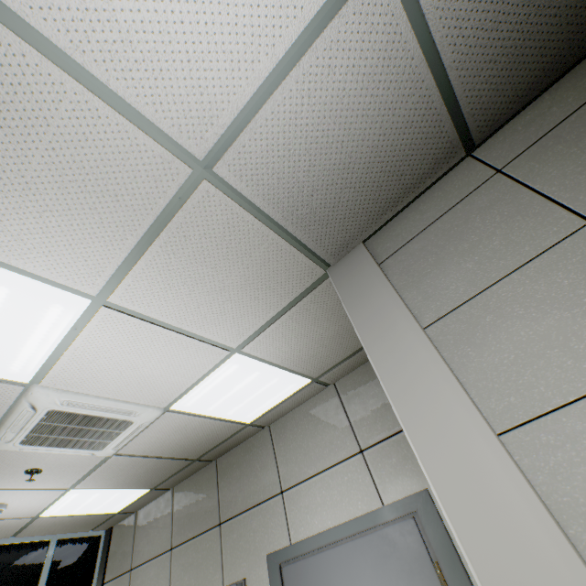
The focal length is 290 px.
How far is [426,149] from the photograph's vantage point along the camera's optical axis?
1.51 meters

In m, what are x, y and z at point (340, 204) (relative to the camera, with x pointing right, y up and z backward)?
(0.26, 0.49, -1.61)

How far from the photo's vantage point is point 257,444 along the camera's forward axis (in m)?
3.43

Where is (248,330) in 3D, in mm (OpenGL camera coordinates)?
(-330, -282, -2176)

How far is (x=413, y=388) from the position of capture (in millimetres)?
1257

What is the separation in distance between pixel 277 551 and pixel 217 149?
3.33 m

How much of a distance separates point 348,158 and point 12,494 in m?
4.68

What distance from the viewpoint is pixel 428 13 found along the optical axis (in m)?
1.12

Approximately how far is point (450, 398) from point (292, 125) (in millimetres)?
1312

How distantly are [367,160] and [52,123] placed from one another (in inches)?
52.4

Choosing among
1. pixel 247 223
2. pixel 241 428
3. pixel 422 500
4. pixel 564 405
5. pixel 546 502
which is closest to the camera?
pixel 546 502

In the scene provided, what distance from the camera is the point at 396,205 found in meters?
1.70

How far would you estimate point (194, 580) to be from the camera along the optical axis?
323 cm

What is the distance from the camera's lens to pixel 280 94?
1.20 meters

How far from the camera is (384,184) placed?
5.22ft

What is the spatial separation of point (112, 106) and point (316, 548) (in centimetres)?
330

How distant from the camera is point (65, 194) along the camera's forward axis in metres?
1.27

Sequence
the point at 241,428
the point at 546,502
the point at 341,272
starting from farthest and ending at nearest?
the point at 241,428 → the point at 341,272 → the point at 546,502

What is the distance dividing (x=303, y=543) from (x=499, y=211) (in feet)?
9.74

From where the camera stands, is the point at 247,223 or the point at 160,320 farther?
the point at 160,320

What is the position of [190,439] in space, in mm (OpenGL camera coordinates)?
(-1119, -1601, -3213)

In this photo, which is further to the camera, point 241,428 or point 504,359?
point 241,428

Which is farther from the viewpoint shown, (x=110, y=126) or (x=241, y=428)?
(x=241, y=428)
